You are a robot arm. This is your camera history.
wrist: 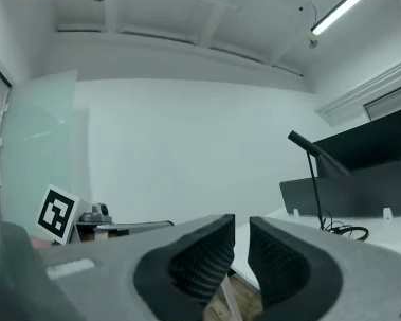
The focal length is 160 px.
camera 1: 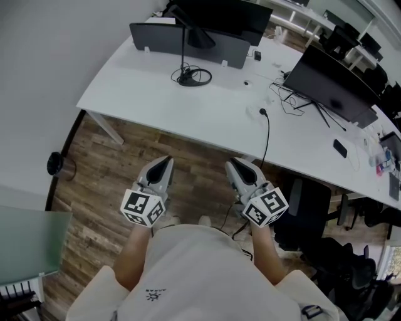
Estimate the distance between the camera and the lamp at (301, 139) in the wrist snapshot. 0.58 m.
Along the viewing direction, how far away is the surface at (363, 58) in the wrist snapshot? 1.72 m.
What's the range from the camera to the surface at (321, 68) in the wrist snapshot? 2.69 m.
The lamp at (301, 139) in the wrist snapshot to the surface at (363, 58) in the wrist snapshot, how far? 3.50 m.
